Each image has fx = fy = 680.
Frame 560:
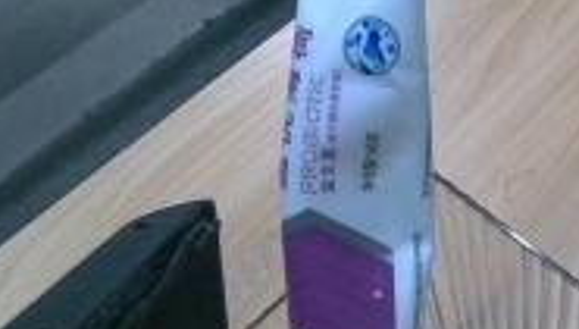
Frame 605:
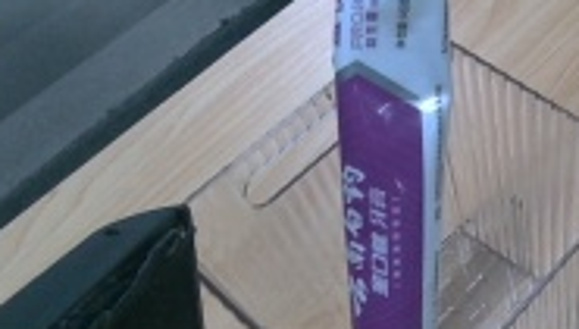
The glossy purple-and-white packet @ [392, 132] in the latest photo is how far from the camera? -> About 214 millimetres.
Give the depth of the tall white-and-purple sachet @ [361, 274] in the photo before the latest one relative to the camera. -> About 164 millimetres.
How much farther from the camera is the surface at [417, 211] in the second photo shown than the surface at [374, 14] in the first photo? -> 74 millimetres.
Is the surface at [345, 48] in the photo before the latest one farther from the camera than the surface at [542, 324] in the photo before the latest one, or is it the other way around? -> The surface at [542, 324] in the photo before the latest one.
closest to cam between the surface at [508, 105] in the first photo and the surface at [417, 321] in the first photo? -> The surface at [417, 321] in the first photo.
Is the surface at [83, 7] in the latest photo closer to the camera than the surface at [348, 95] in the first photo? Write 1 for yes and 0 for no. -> 0
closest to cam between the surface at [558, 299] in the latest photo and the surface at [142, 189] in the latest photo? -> The surface at [558, 299] in the latest photo.
